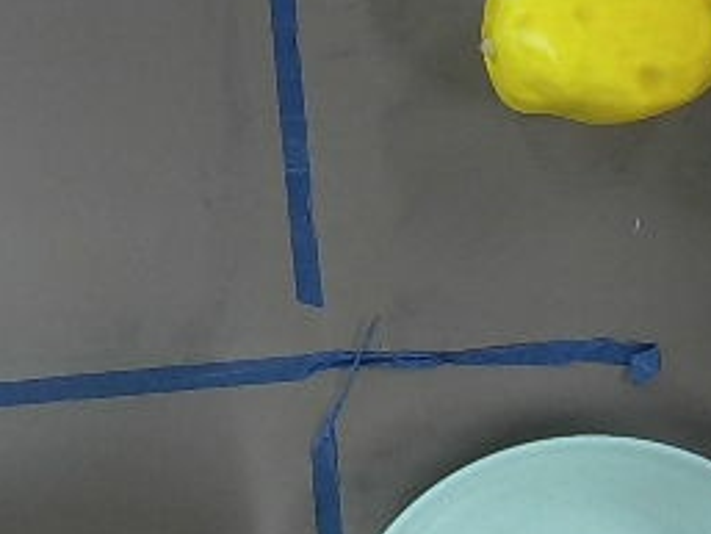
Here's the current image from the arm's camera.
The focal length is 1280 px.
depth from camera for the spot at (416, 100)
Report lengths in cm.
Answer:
49.1 cm
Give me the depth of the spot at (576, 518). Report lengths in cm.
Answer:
49.5 cm
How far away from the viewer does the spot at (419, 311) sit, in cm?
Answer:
49.7 cm
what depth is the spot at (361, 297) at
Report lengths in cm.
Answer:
49.5 cm
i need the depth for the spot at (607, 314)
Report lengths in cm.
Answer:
50.1 cm
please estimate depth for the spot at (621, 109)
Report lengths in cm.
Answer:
45.3 cm
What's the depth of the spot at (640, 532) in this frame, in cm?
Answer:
49.7 cm
